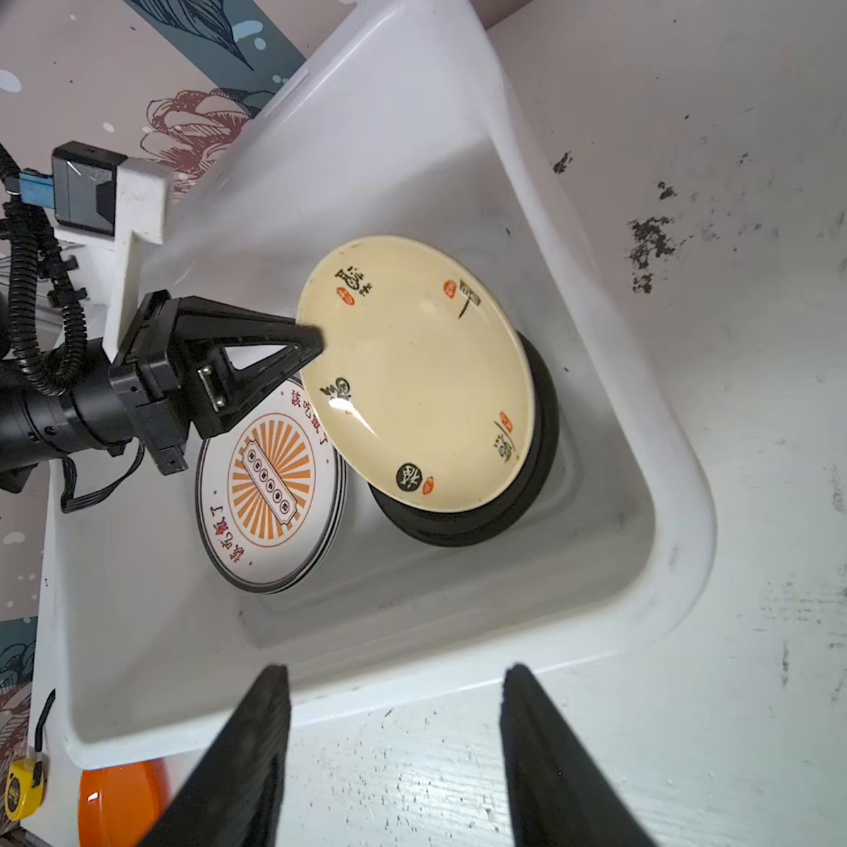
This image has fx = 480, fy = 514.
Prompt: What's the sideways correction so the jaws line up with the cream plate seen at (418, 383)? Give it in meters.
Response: right 0.017 m

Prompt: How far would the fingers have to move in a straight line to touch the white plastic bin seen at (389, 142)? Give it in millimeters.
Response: approximately 309 mm

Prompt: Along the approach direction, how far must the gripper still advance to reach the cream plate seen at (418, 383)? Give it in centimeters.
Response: approximately 19.0 cm

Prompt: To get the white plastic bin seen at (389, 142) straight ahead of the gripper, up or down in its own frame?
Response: up

